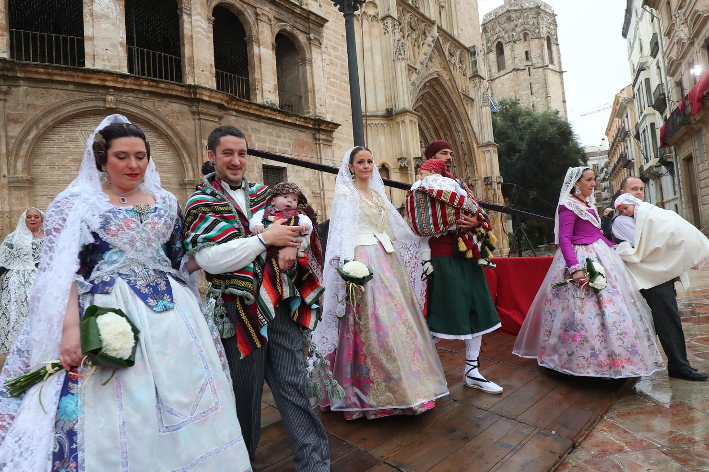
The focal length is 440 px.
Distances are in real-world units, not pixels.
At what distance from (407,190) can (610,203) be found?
4745 cm

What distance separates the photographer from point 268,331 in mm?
2229

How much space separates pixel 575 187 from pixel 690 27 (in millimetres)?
18549

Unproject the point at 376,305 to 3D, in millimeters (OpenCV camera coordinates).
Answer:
(160, 480, 3020)

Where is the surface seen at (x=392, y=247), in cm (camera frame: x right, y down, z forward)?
(30, 8, 327)

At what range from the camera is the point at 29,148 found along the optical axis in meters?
9.73

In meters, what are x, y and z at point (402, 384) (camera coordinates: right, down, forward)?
(0.32, 0.97, 2.89)

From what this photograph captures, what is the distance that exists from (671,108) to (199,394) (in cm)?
2621

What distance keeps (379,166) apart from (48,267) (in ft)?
49.2

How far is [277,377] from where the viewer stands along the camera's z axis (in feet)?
7.35

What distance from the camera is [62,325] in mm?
1733

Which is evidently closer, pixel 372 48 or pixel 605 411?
pixel 605 411

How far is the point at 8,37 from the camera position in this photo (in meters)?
9.93

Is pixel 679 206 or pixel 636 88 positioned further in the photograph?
pixel 636 88

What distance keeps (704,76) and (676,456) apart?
15.9m

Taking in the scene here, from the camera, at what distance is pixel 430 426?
9.30 ft

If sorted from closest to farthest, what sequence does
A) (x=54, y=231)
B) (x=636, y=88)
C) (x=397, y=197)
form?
(x=54, y=231) → (x=397, y=197) → (x=636, y=88)

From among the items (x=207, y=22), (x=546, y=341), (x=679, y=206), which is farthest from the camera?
(x=679, y=206)

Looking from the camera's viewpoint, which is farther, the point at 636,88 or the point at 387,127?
the point at 636,88

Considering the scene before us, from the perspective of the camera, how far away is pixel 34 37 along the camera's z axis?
12.0 metres

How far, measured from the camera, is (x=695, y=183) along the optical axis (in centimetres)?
1871

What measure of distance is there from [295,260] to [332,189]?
1245 centimetres

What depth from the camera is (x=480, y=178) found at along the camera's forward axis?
22772 mm
